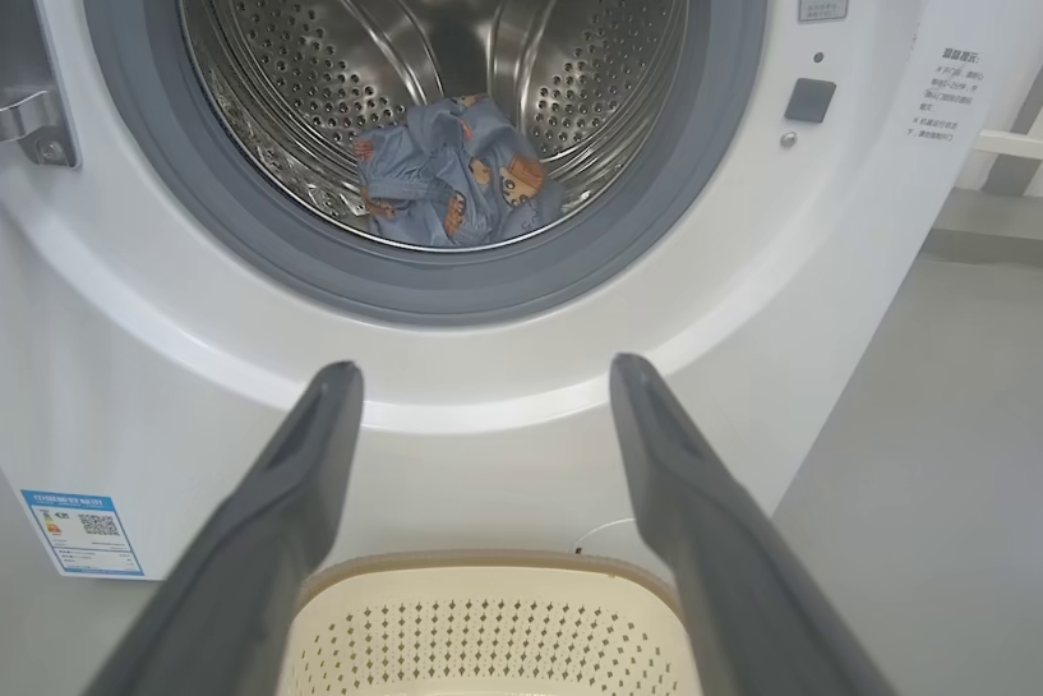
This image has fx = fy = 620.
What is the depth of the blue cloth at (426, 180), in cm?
49.2
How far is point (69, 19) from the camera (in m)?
0.274
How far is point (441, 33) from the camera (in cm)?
59.6
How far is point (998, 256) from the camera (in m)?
1.278
